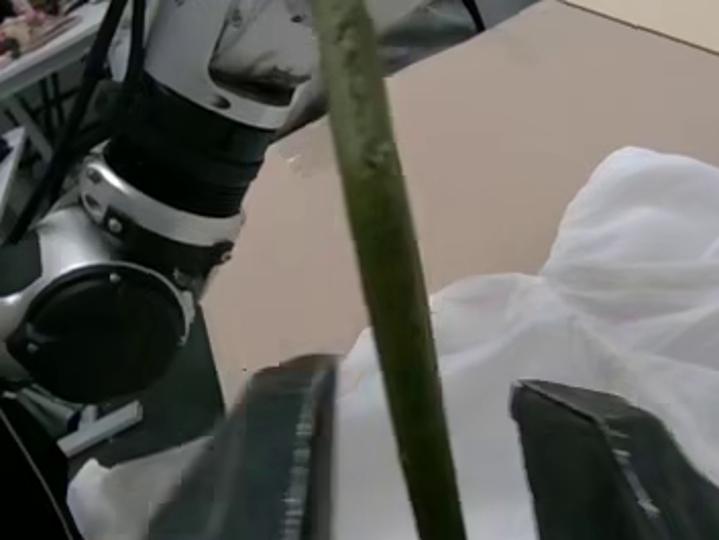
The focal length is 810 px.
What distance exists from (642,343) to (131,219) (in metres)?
0.202

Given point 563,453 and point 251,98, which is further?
point 251,98

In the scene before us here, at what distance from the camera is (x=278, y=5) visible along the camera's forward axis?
0.269 metres

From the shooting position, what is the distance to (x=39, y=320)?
303 mm

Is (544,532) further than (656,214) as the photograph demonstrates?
No

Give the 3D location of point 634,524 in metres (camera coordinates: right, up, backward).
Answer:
(0.023, -0.021, -0.066)

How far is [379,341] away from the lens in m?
0.077

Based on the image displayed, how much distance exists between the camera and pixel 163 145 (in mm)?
300

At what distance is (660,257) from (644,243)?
11 millimetres

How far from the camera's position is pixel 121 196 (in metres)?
0.310

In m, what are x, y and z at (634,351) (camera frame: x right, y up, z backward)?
(0.104, -0.031, -0.302)

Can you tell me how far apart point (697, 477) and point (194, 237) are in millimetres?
272

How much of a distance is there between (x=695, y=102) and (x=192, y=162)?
12.43 inches

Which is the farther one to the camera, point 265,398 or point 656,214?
point 656,214

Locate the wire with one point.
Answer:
(377, 257)

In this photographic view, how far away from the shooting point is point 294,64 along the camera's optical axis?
29.0cm

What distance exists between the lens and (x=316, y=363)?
0.089 m

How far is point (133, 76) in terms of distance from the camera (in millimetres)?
291
